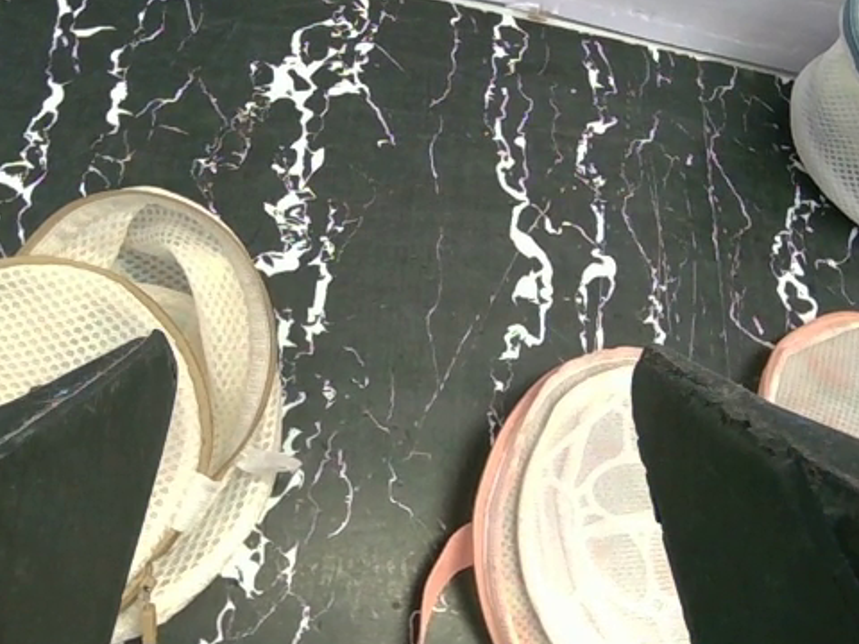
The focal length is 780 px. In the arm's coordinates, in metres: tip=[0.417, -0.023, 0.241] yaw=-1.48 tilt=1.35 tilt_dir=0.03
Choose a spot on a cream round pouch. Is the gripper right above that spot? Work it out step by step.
Cream round pouch: pixel (20, 346)
Spot straight below the gripper: (293, 527)
Error right in the picture ≈ -0.125 m
Error up in the picture ≈ 0.069 m
Picture right, in the arm's axes = (cos(yaw), sin(yaw)) = (cos(-1.48), sin(-1.48)) = (0.091, -0.996)
Picture up, in the arm's axes = (-sin(yaw), cos(yaw)) = (0.996, 0.091)
Move = error right · picture right + error up · picture up = -0.125 · (0.091, -0.996) + 0.069 · (0.996, 0.091) = (0.057, 0.131) m
New position = tip + move = (0.417, -0.023) + (0.057, 0.131) = (0.474, 0.108) m
Length of the move = √(0.057² + 0.131²) = 0.143 m
Lined up (within 0.02 m)? 0.143 ≥ 0.02, so no
